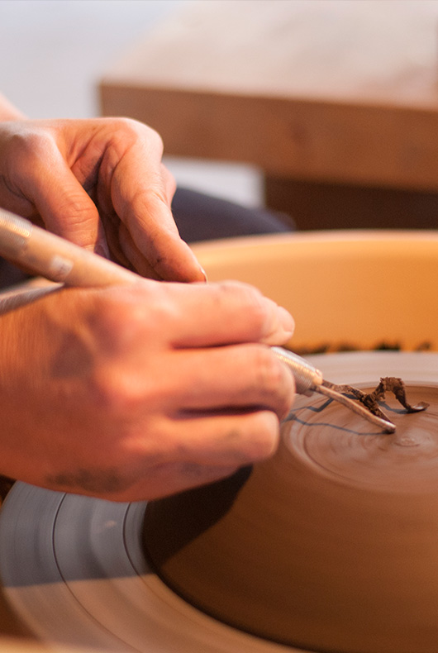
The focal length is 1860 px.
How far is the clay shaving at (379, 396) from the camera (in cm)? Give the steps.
Edge pixels: (323, 383), (428, 405)
Actual size ≈ 3.3 cm
Size in pixels = √((428 - 323)² + (405 - 383)²) = 107 px
Distance = focal length · actual size / size in pixels = 1860 · 3.3 / 107 = 57.4 cm
